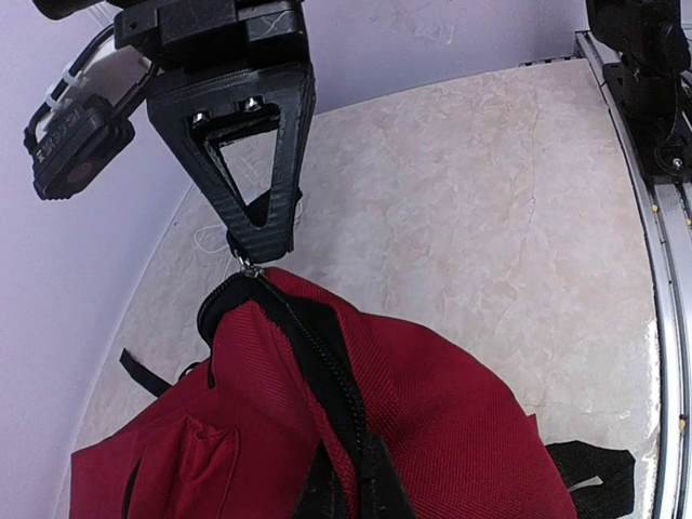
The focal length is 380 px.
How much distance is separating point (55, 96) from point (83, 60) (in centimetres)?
2.3

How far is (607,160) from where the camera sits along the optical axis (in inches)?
11.77

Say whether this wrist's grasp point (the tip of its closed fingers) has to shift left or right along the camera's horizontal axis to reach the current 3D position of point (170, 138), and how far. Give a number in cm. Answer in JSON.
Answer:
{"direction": "left", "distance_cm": 6.8}

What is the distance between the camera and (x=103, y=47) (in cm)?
11.4

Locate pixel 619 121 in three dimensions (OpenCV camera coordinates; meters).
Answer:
(0.285, -0.145, 0.311)

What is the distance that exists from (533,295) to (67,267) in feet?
2.151

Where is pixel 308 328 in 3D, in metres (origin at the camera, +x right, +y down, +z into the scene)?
(-0.012, 0.021, 0.118)

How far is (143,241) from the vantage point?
25.54 inches

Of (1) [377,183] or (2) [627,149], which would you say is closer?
(2) [627,149]

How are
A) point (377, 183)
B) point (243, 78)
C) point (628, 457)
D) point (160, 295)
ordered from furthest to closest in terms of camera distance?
1. point (160, 295)
2. point (377, 183)
3. point (628, 457)
4. point (243, 78)

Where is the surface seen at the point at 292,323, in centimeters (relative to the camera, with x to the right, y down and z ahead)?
(-1.8, 2.0, 12.1)

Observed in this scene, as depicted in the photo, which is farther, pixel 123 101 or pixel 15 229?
pixel 15 229

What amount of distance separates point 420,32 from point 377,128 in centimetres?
18.3

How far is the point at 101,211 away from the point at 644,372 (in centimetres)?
75.7

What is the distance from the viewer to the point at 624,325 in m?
0.222

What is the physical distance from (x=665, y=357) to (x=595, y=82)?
33.4cm

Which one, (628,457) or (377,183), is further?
(377,183)

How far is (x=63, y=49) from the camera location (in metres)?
0.483

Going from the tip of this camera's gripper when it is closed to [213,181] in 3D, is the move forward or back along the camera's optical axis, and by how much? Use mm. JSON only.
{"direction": "forward", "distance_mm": 45}

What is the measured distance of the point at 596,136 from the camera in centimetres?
31.9

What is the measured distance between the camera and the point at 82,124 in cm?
13.0

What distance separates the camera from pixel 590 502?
0.160 m

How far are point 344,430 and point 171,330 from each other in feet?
1.513

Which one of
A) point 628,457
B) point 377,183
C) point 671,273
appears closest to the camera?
point 628,457

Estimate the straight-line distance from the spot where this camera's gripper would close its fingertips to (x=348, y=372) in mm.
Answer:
22

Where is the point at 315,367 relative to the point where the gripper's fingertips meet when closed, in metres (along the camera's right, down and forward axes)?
(-0.010, -0.020, 0.012)

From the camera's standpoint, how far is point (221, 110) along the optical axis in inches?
5.08
